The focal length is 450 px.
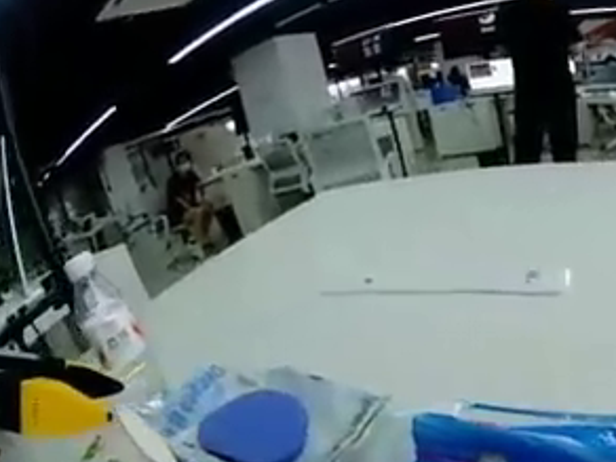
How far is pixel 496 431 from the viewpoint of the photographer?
0.197 m

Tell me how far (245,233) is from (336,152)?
76.59 inches

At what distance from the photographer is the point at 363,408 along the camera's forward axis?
29.0 centimetres

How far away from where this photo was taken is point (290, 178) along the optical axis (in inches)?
163.84

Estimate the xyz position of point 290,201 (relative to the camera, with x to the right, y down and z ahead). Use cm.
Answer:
(-17.7, -28.5, 426.7)

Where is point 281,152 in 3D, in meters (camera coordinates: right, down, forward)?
(-0.271, -0.739, 4.180)

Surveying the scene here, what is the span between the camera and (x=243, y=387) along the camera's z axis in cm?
38.3

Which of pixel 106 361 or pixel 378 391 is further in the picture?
pixel 106 361

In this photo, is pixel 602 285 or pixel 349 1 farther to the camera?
pixel 349 1

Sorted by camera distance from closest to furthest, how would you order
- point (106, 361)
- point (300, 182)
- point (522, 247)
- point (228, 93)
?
point (106, 361) < point (522, 247) < point (300, 182) < point (228, 93)

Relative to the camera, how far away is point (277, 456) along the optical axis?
27.9 cm

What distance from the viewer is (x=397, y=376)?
33.4cm

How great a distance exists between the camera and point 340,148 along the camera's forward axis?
10.026ft

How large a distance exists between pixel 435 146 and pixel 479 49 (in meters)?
2.104

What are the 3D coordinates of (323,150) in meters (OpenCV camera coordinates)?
(0.092, -0.572, 3.154)

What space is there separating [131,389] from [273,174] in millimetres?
3934

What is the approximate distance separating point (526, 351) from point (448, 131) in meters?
4.794

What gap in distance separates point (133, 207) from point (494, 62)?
4.581m

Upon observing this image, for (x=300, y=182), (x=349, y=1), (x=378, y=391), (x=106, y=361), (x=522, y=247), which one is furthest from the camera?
(x=349, y=1)

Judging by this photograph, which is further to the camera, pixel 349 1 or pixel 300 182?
pixel 349 1

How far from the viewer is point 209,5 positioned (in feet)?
15.408

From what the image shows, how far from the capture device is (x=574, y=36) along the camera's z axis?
2067 mm

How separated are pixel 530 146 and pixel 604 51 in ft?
10.855
